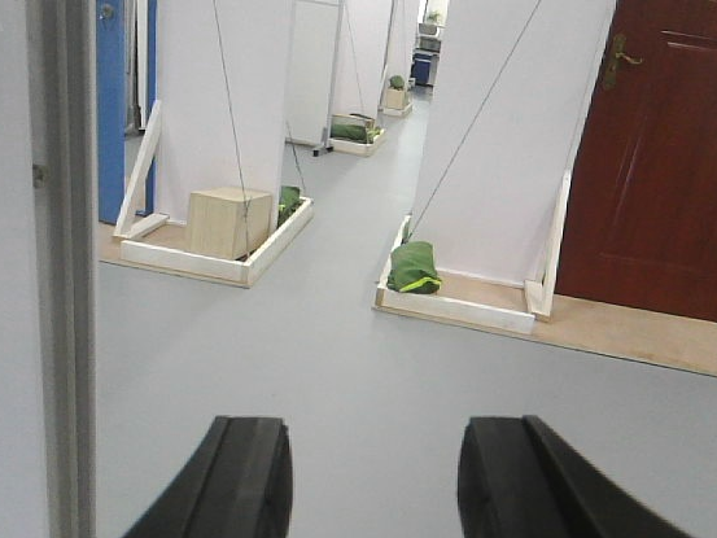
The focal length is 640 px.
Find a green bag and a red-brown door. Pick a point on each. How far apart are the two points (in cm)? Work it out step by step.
Green bag: at (415, 269), depth ≈ 258.3 cm
Red-brown door: at (702, 156), depth ≈ 273.5 cm
Gap in the image plane ≈ 131.2 cm
Depth gap = 273.5 - 258.3 = 15.2 cm
Straight-line distance = √(gap in the image plane² + depth gap²) = √(131.2² + 15.2²) = 132.1 cm
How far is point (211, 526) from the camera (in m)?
0.09
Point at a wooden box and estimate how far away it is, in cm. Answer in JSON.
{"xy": [228, 221], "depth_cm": 266.0}
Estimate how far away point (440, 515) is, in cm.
155.0
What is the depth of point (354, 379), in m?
2.06
